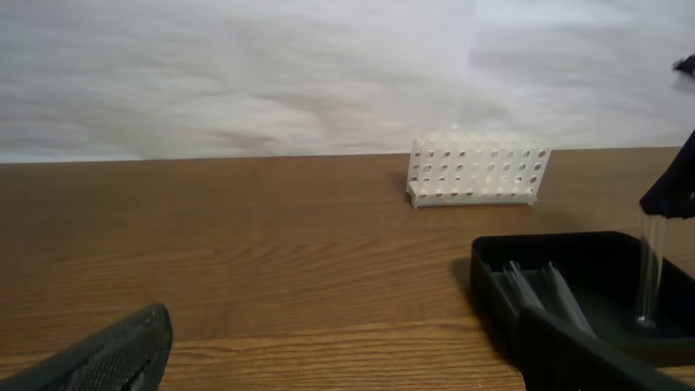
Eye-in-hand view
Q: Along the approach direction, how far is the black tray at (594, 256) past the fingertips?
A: 25.3 centimeters
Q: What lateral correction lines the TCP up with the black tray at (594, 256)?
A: right by 25.8 centimeters
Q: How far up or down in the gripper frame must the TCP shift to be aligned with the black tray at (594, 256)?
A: down by 15.2 centimeters
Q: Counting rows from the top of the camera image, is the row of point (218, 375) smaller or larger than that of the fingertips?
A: larger
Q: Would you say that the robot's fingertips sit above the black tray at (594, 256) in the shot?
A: no
